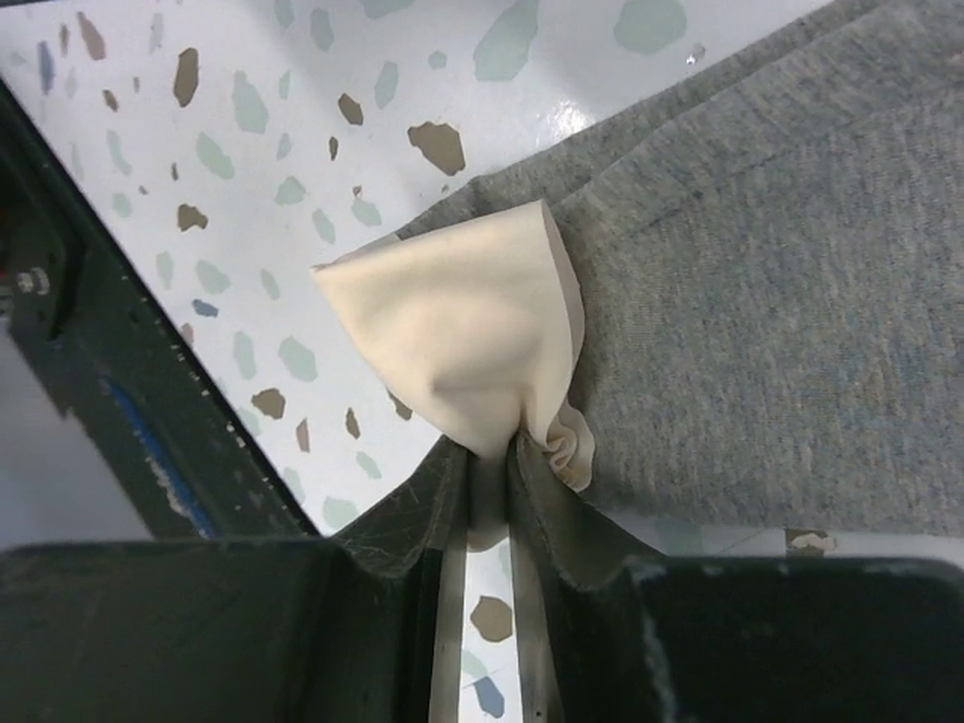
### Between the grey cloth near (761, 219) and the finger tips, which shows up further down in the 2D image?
The finger tips.

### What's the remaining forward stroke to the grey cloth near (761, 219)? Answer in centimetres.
About 0.7 cm.

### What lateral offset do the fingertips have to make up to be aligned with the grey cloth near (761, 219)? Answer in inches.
1.9 in to the right.

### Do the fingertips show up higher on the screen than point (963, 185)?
No.

